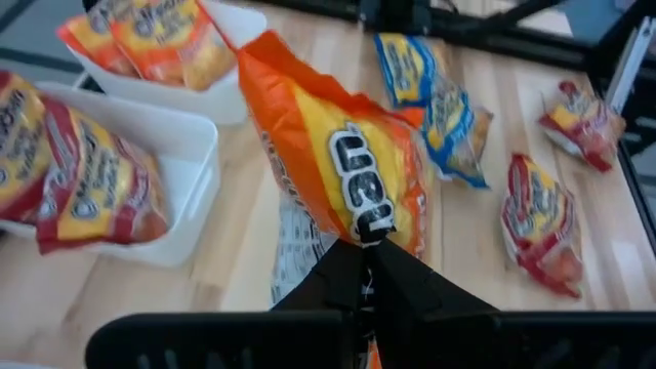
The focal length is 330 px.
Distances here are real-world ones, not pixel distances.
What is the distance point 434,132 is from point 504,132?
0.552ft

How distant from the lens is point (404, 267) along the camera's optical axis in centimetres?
7.7

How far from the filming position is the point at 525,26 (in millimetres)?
610

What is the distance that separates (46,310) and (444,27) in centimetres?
64.8

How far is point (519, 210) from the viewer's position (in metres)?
0.360

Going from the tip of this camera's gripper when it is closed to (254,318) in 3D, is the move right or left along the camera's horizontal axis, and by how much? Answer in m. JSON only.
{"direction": "left", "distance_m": 0.018}

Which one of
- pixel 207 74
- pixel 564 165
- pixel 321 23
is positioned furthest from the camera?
pixel 321 23

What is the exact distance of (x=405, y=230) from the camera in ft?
0.345

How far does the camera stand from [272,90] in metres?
0.096

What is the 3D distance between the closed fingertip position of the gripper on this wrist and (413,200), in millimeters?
23

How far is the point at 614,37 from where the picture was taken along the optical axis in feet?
1.744

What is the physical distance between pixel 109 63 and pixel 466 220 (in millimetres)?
453

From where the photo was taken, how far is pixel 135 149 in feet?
1.101

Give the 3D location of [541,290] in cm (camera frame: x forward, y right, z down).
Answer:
(36.7, 23.5, 11.5)

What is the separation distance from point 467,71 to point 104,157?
20.89 inches

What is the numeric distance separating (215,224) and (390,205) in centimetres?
29.9

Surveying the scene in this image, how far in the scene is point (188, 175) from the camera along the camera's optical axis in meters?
0.378

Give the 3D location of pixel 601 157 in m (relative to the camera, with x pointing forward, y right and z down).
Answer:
(0.446, 0.367, -0.041)

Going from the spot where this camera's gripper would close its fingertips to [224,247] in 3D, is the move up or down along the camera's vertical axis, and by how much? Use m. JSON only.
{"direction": "down", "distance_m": 0.044}

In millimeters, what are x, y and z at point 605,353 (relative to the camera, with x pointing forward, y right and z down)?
(36, 30, 18)

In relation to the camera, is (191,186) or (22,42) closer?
(191,186)

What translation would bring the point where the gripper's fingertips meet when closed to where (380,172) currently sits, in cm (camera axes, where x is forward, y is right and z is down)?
(-0.9, 0.5, -2.4)

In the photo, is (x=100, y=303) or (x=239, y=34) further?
(x=239, y=34)

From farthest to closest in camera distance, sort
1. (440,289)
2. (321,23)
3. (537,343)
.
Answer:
(321,23)
(440,289)
(537,343)

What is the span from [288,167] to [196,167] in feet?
1.060

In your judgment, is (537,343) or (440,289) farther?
(440,289)

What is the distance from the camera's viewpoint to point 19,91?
28.7 centimetres
